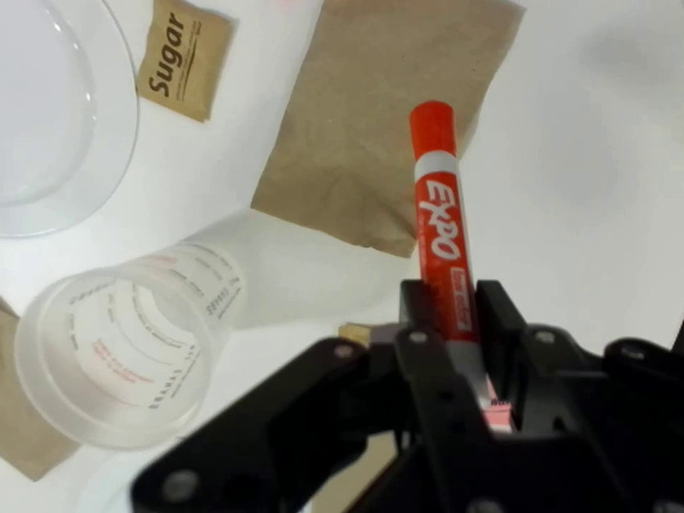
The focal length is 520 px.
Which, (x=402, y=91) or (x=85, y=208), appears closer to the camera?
(x=402, y=91)

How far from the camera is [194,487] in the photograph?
8.2cm

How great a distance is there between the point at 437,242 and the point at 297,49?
0.18 meters

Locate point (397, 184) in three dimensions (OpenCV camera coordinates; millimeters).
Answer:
(33, -43, 313)

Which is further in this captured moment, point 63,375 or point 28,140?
point 28,140

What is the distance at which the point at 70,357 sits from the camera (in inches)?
10.47

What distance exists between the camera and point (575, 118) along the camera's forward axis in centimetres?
29.9

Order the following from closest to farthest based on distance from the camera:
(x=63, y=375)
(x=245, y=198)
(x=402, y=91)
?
(x=63, y=375)
(x=402, y=91)
(x=245, y=198)

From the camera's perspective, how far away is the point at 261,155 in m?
0.32

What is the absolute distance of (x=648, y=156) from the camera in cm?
30.1

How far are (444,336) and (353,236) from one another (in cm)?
16.5

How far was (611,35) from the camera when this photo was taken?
286 millimetres

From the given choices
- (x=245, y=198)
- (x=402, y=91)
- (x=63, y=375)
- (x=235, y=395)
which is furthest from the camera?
(x=235, y=395)

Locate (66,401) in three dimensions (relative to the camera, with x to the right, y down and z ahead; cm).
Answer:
(-13.5, 7.1, 26.1)

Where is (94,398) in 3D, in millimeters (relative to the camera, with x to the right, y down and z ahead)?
(-126, 72, 269)

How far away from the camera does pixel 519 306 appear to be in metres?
0.33

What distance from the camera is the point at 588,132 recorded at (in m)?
0.30

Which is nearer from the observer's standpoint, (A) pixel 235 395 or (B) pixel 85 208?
(B) pixel 85 208

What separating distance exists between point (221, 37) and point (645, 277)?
29.4cm

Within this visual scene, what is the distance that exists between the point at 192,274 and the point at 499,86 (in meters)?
0.20

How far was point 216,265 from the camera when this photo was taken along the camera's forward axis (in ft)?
1.03

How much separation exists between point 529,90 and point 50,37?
0.28 meters

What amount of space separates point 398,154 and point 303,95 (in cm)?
6.5
